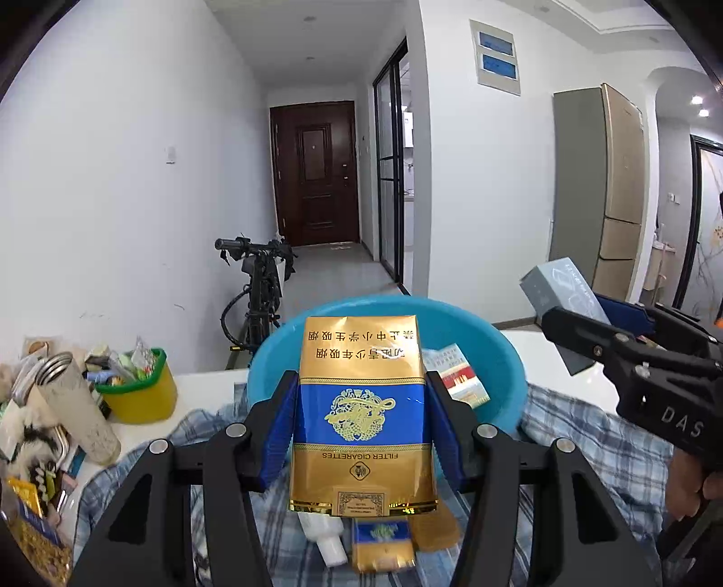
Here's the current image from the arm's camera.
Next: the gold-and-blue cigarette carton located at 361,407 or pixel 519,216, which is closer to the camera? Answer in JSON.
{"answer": "gold-and-blue cigarette carton located at 361,407"}
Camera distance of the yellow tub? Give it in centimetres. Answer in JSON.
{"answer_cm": 29.5}
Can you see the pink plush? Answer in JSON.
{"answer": false}
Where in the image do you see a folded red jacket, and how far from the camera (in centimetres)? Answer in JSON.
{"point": null, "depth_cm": null}
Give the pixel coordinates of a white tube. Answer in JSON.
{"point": [326, 538]}
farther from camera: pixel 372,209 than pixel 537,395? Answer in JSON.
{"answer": true}
